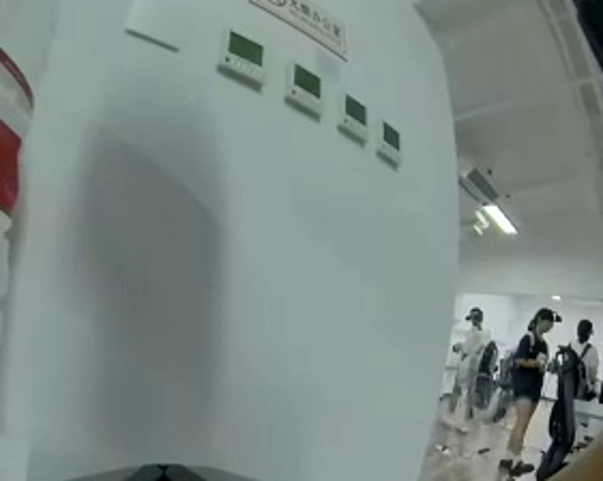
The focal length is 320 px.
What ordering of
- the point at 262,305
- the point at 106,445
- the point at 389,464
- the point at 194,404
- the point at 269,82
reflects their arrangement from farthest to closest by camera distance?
the point at 389,464
the point at 269,82
the point at 262,305
the point at 194,404
the point at 106,445

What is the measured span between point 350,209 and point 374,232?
0.081 metres

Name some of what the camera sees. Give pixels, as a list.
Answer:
- wall sign (303, 18)

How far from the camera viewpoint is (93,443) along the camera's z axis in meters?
0.287

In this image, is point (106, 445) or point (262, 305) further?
point (262, 305)

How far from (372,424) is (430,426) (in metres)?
0.298

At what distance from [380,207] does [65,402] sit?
68.2 centimetres

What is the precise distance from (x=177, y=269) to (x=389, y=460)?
2.269 feet

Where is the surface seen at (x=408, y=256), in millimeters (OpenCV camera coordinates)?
(245, 32, 792)

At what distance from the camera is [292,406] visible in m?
0.514

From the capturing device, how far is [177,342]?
0.388m

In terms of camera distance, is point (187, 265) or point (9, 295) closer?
point (9, 295)

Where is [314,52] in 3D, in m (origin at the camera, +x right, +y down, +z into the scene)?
(0.047, -0.381, 0.673)

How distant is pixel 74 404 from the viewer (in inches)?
11.07

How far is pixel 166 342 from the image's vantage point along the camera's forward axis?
378 mm

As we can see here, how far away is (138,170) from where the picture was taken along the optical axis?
1.272 feet

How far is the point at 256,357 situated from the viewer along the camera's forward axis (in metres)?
0.474

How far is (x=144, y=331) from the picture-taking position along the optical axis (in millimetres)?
360
